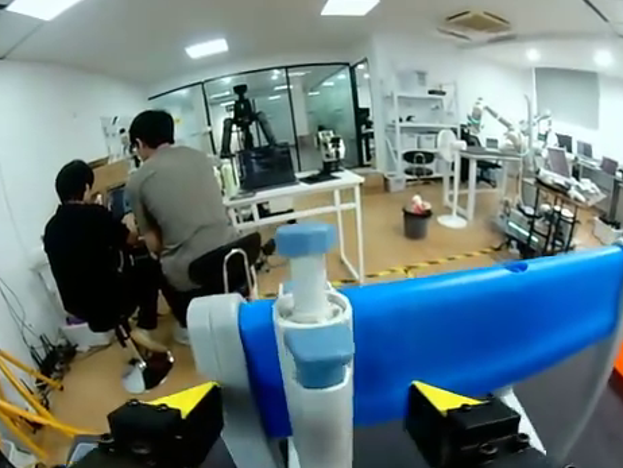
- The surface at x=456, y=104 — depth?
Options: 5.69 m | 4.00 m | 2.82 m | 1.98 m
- 4.00 m
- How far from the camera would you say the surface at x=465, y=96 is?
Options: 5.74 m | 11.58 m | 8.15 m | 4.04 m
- 4.04 m
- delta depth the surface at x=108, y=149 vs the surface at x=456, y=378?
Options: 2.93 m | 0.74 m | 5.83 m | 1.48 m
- 2.93 m
